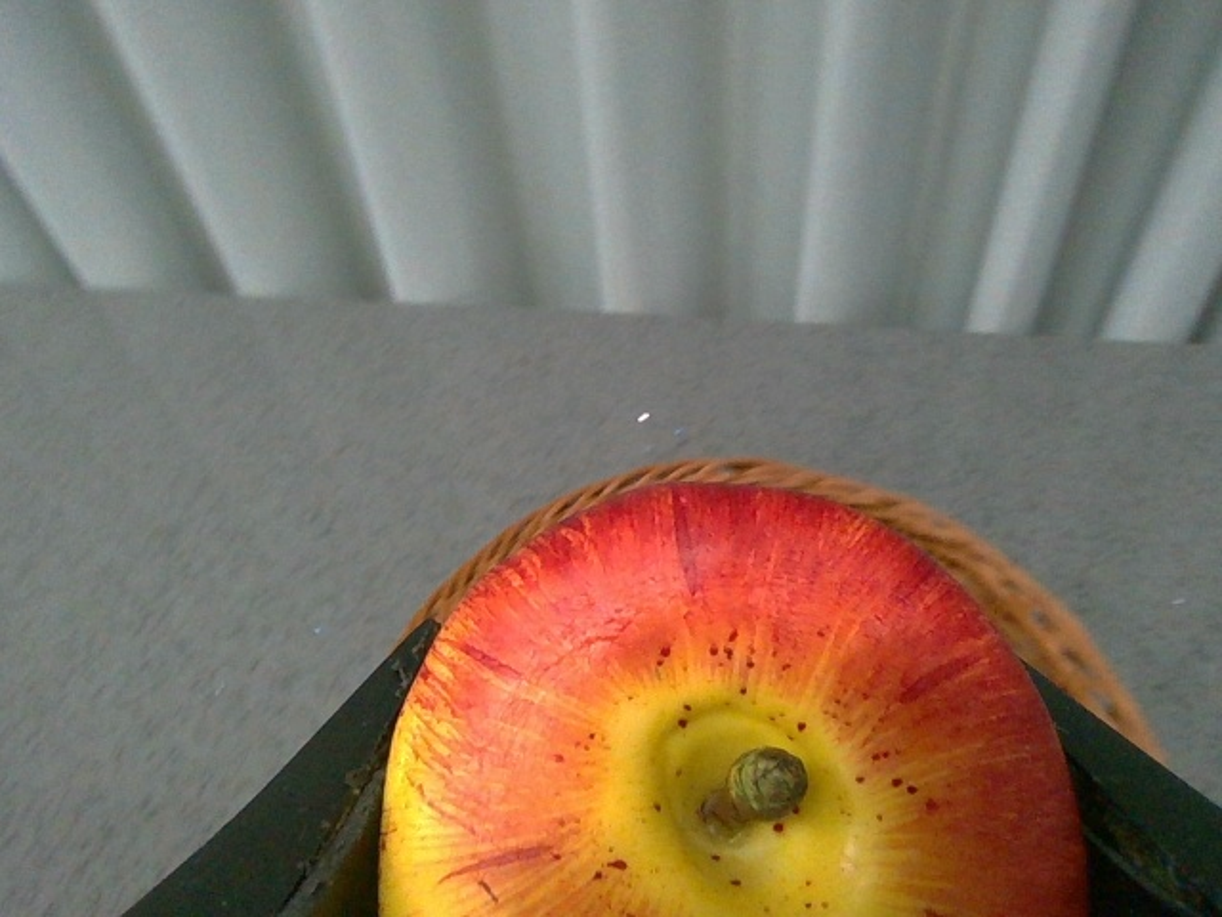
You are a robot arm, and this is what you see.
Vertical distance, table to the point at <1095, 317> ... 0.0 centimetres
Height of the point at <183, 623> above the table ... 0.0 centimetres
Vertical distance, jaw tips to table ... 20.0 centimetres
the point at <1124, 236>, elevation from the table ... 5.6 centimetres
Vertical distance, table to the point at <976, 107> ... 12.8 centimetres
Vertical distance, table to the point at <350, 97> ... 15.1 centimetres
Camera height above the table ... 28.5 centimetres
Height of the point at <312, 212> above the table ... 6.0 centimetres
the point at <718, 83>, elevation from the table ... 14.3 centimetres
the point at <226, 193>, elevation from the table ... 8.8 centimetres
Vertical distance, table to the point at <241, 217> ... 6.9 centimetres
